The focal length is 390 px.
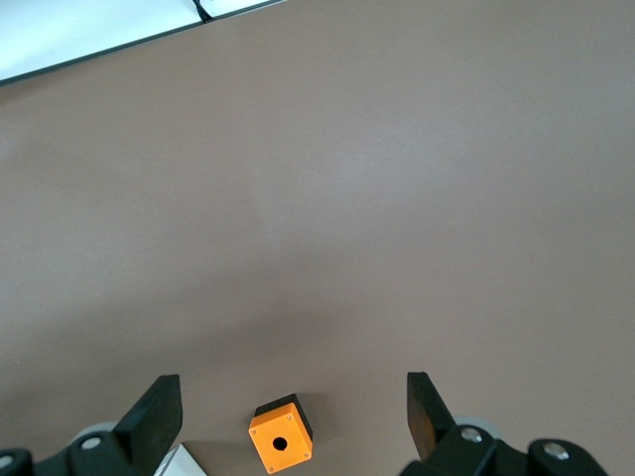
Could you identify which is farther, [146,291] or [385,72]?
[146,291]

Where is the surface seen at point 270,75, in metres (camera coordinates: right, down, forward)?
(-0.076, -0.248, 0.580)

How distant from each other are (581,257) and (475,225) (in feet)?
0.56

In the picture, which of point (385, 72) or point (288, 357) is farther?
point (288, 357)

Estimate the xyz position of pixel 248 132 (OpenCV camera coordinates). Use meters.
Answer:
(-0.110, -0.165, 0.589)

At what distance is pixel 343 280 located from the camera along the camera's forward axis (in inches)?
23.75

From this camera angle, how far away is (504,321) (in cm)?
60.0

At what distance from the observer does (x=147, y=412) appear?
0.394ft

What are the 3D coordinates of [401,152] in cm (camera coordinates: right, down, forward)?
(12.3, -13.3, 58.4)

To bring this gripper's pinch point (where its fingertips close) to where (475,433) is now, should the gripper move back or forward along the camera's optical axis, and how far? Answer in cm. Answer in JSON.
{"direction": "back", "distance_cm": 6.1}

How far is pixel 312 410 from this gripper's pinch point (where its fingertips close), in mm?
508

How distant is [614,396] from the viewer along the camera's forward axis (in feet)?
1.98

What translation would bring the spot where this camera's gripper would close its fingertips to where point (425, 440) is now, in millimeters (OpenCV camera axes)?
(45, 6, -40)

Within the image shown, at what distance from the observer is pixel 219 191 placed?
0.60m

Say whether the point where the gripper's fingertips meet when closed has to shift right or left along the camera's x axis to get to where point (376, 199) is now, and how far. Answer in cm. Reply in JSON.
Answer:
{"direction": "right", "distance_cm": 9.7}

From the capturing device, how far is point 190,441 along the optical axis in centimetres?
63.1

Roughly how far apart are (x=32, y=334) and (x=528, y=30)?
911 millimetres

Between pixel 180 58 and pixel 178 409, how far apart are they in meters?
0.58

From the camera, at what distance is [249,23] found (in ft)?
1.88

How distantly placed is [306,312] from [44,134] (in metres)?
0.50

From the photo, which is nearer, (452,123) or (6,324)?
(452,123)

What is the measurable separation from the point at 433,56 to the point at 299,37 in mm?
202

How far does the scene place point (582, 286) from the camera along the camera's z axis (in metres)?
0.59

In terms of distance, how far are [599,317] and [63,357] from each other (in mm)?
864

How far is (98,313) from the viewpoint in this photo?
61.8cm
